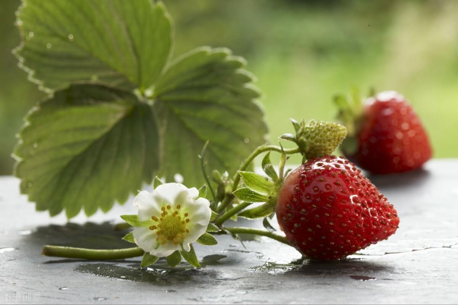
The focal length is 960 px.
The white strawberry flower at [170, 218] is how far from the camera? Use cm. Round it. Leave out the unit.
27
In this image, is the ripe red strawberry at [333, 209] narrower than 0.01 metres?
No.
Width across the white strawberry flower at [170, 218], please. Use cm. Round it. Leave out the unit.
2
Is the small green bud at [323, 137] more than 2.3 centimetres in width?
No.
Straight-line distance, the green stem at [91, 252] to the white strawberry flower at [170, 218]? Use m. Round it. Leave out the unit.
0.03
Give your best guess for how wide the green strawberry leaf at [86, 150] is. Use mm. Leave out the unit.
45
